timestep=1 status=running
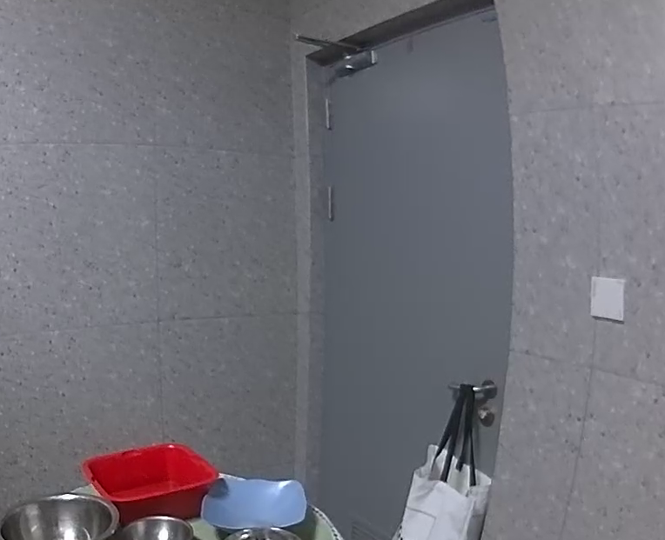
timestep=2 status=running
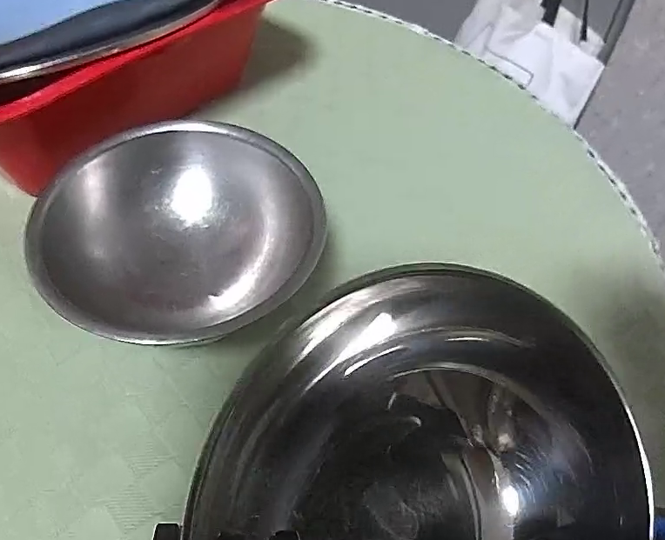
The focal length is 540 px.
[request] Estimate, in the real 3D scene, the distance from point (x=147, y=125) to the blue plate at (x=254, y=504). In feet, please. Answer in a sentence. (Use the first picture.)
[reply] The distance of point (x=147, y=125) from the blue plate at (x=254, y=504) is about 4.4 ft.
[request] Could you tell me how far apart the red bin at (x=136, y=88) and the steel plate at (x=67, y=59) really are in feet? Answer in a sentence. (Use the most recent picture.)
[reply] Going straight from the red bin at (x=136, y=88) to the steel plate at (x=67, y=59) covers 0.2 ft.
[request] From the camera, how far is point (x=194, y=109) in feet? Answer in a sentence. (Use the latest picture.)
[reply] By my estimate, point (x=194, y=109) is 1.1 ft from the camera.
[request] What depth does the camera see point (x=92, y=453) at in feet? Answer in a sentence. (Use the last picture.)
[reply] In camera coordinates, point (x=92, y=453) has a depth of 0.7 ft.
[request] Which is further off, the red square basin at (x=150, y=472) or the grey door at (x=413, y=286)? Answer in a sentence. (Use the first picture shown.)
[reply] Looking at the red square basin at (x=150, y=472) and the grey door at (x=413, y=286), the one further back is the grey door.
